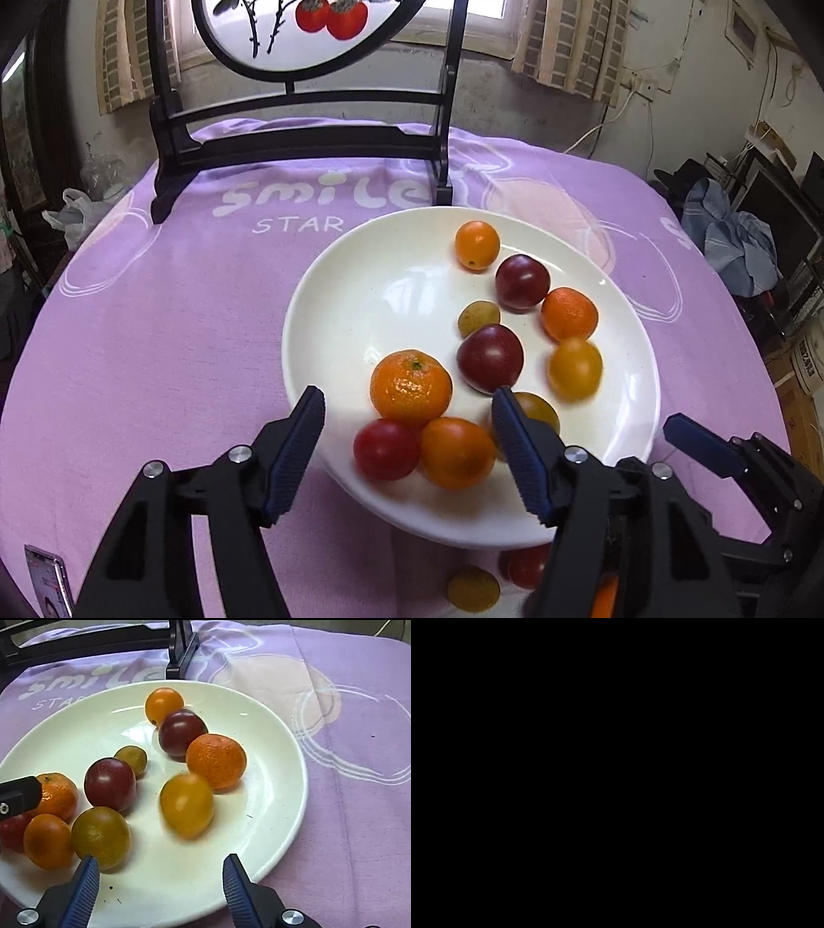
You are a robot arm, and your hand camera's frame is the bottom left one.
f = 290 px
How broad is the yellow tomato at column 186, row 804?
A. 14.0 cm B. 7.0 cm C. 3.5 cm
C

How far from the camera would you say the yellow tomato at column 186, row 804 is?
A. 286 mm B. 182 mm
B

